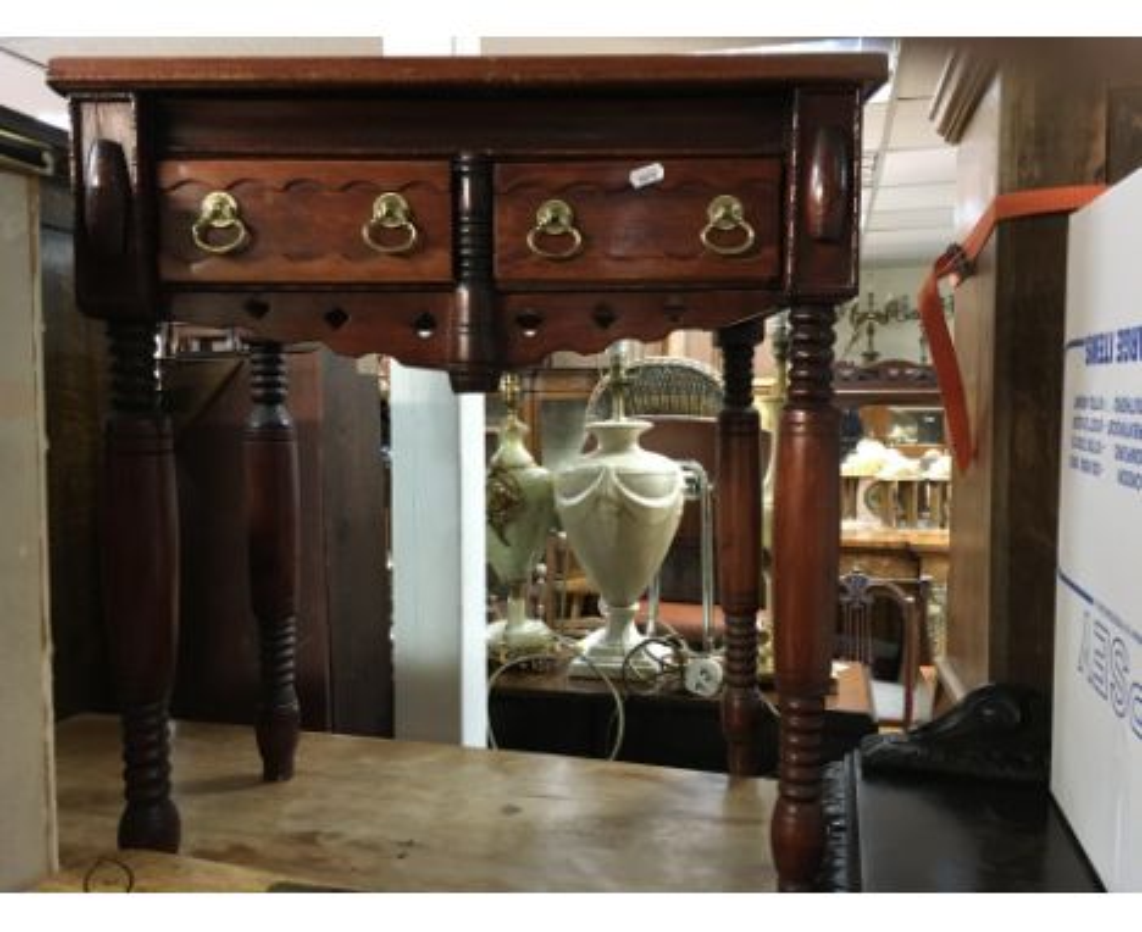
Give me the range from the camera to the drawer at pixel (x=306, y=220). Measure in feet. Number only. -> 4.5
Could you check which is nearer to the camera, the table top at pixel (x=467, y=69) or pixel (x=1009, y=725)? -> table top at pixel (x=467, y=69)
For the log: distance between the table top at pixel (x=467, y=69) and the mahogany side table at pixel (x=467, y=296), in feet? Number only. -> 0.7
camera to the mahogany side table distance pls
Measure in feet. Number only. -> 4.5
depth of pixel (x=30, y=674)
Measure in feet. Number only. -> 4.5
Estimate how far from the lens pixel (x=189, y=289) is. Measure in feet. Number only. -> 4.5
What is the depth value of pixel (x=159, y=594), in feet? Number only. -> 4.7
